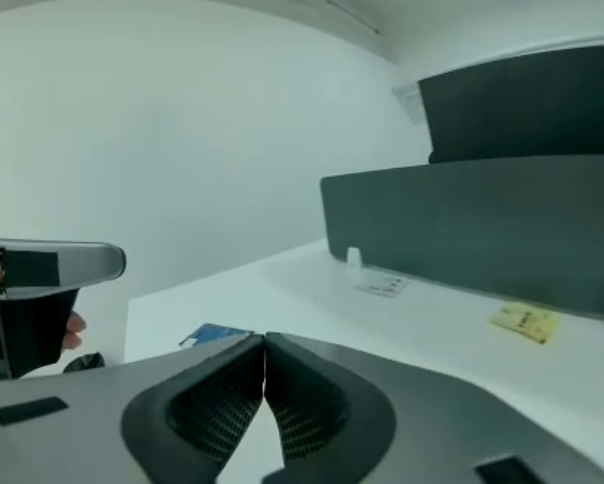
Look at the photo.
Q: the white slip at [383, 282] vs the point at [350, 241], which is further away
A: The point at [350, 241]
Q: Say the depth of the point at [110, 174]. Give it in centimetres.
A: Approx. 89.2 cm
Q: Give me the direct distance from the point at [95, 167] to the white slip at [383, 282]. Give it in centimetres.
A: Approx. 138.5 cm
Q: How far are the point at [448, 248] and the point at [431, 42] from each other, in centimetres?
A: Approx. 348.5 cm
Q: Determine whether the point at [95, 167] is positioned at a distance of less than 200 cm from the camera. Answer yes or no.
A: Yes
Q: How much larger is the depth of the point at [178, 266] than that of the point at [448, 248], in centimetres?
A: Approx. 77.2 cm
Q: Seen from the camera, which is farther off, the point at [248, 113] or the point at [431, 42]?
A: The point at [431, 42]
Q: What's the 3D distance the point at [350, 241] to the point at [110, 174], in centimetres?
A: Approx. 122.3 cm
